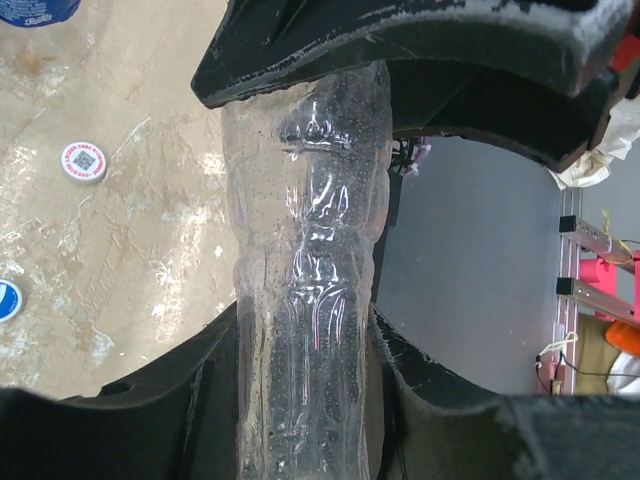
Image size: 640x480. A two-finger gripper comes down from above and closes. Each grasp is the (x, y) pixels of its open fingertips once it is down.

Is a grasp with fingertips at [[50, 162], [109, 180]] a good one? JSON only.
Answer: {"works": true}

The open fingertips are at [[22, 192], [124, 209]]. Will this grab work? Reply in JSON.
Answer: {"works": false, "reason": "misses"}

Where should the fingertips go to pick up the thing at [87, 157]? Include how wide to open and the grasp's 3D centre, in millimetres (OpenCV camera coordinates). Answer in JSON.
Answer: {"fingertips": [[44, 156], [118, 170]], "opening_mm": 48, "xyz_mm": [-183, -60, 291]}

